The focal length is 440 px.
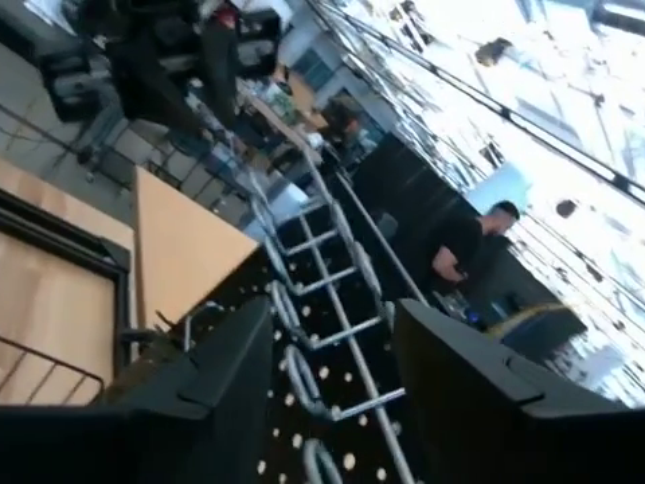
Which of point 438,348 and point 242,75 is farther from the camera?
point 242,75

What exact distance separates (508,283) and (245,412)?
2.97m

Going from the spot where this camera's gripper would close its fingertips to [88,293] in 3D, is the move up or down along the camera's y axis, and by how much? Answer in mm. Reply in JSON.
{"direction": "down", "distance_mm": 62}

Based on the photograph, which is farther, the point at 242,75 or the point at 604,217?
the point at 604,217

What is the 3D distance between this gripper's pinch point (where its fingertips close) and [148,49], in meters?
0.27

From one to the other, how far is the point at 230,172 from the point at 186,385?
3.27 metres

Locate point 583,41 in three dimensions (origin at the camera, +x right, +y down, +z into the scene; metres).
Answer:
(1.792, -1.383, 3.108)

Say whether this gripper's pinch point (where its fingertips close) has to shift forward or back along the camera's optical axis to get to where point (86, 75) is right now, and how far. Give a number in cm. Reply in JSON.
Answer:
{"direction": "forward", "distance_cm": 18.1}

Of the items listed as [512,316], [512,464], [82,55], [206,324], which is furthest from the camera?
[512,316]

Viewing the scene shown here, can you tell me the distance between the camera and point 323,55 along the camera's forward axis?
443.2 centimetres

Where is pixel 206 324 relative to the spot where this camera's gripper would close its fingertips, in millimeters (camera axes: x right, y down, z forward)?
(-96, 46, 231)

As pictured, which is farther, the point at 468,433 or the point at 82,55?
the point at 82,55

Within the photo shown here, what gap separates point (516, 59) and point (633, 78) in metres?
0.90

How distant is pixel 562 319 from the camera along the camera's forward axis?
7.970 feet

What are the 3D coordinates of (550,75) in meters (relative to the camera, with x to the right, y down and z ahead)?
(1.822, -1.334, 3.613)

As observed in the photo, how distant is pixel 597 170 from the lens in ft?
10.88

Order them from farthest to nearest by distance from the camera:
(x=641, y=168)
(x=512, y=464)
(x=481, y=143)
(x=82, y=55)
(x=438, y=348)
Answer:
(x=481, y=143), (x=641, y=168), (x=82, y=55), (x=438, y=348), (x=512, y=464)

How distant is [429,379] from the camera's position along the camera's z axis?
0.09 meters

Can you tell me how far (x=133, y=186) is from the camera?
111.8cm

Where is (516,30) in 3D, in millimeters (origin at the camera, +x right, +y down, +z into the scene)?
(1522, -1668, 3528)

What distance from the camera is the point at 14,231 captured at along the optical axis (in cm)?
61.0

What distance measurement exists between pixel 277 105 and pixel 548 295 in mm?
2064

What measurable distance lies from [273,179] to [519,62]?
7.466 ft

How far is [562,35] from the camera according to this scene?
322.4cm

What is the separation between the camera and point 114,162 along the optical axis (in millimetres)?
2523

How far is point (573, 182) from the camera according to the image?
12.154 ft

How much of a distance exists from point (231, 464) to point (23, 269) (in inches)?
25.65
